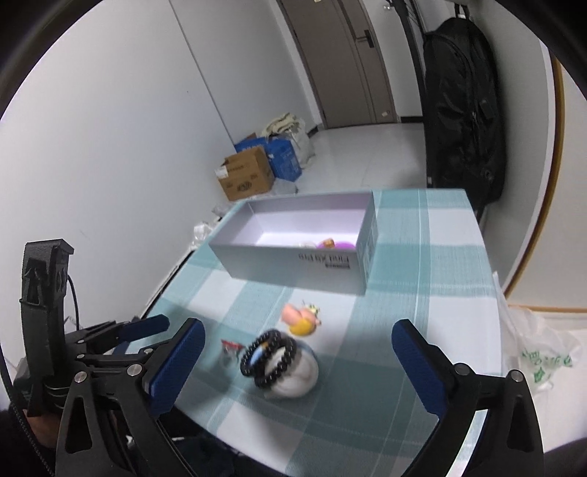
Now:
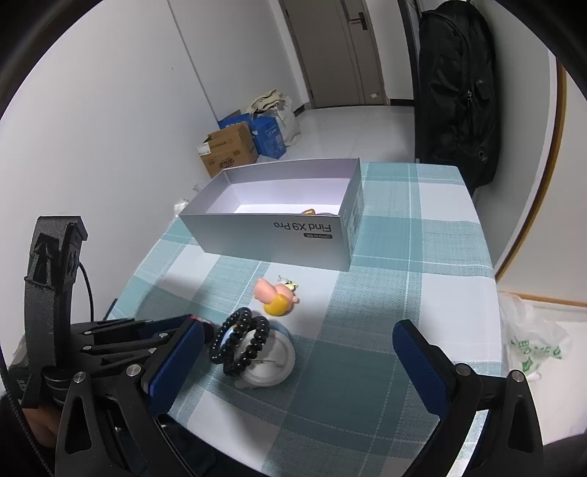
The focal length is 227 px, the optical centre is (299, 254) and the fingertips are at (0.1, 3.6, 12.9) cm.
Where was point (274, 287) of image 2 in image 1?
[299, 311]
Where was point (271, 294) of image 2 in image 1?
[296, 317]
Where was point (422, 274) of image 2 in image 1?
[429, 297]
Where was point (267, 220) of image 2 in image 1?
[291, 252]
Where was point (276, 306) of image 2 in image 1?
[301, 328]
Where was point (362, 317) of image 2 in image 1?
[376, 336]
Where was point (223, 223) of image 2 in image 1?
[250, 252]
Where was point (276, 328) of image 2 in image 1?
[302, 347]
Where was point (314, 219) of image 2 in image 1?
[334, 252]
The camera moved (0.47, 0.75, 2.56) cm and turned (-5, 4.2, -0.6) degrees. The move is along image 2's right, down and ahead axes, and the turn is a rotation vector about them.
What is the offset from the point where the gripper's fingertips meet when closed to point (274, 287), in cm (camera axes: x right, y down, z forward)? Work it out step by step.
Match in image 1: (299, 311)
Lens distortion: small
Corrected for the turn = (299, 311) rotated by (5, -4.2, 0.6) degrees = (282, 290)
Disparity in x = 282 - 274 = 8 px, too small to triangulate
Estimated depth: about 17.9 cm
Right of the camera = (x - centre x) * depth / focal length = (274 - 299) * 17.9 / 227 = -2.0 cm
Down from the camera = (y - centre y) * depth / focal length = (287 - 254) * 17.9 / 227 = 2.6 cm
From the fingertips = (right, down, depth) - fingertips = (-2.0, 2.6, 17.9) - (0.1, 3.6, 12.9) = (-2.1, -1.0, 5.0) cm
Between the fingers? no
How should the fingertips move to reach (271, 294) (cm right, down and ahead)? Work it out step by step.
Match in image 1: (296, 317)
Lens distortion: small
Corrected for the turn = (296, 317) rotated by (5, -4.2, 0.6) degrees = (279, 296)
Disparity in x = 279 - 271 = 8 px, too small to triangulate
Estimated depth: about 17.5 cm
Right of the camera = (x - centre x) * depth / focal length = (271 - 299) * 17.5 / 227 = -2.2 cm
Down from the camera = (y - centre y) * depth / focal length = (294 - 254) * 17.5 / 227 = 3.1 cm
From the fingertips = (right, down, depth) - fingertips = (-2.2, 3.1, 17.5) - (0.1, 3.6, 12.9) = (-2.3, -0.5, 4.6) cm
Between the fingers? no
